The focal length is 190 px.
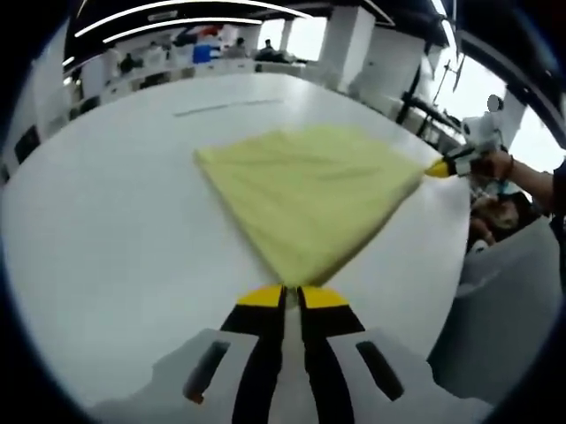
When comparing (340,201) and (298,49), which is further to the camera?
(298,49)

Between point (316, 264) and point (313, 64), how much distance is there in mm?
2747

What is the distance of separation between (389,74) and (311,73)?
272.0 centimetres

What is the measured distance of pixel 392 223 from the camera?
0.207m

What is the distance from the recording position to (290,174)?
22.6 cm

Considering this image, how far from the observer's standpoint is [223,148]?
24.9cm

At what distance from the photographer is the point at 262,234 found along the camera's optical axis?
0.163 m

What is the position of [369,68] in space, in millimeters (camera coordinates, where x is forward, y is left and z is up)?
(3452, -1986, 3520)

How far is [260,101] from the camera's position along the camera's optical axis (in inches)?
17.51

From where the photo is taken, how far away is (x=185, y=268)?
0.422ft

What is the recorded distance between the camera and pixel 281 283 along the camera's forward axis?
0.450ft

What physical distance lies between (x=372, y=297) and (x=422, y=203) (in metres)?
0.201

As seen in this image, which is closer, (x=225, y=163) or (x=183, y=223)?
(x=183, y=223)

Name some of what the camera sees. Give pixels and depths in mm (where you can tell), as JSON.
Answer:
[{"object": "white table", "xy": [115, 230]}, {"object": "yellow garment", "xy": [309, 199], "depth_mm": 203}]

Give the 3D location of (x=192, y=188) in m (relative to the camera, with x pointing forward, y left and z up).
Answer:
(0.189, 0.109, 0.022)

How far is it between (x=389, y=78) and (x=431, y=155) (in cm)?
450.5

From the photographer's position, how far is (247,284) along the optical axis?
13.2cm

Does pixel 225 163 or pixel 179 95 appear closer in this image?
pixel 225 163
